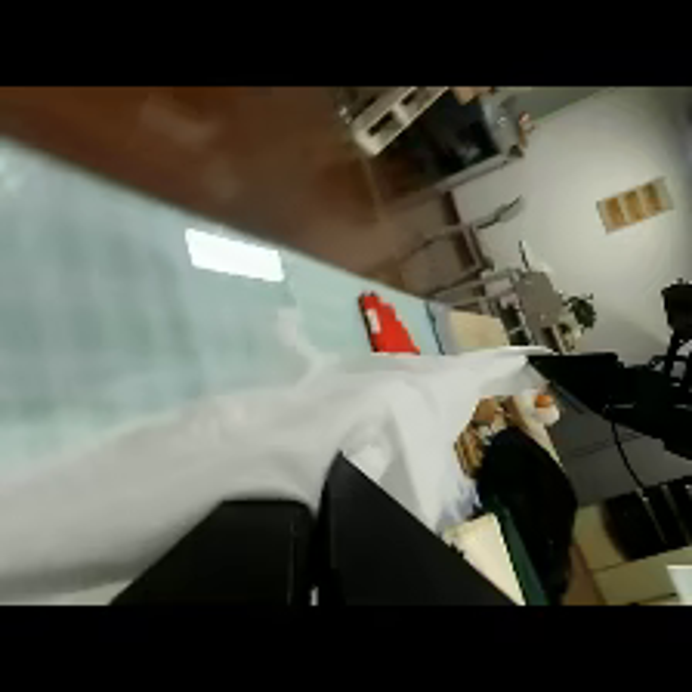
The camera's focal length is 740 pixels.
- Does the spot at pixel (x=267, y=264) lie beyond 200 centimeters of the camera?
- nope
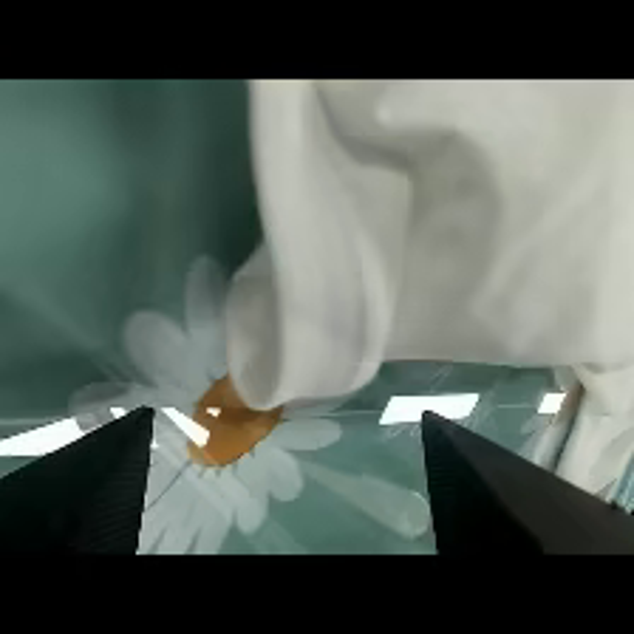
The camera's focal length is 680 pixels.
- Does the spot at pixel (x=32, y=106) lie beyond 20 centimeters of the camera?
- nope
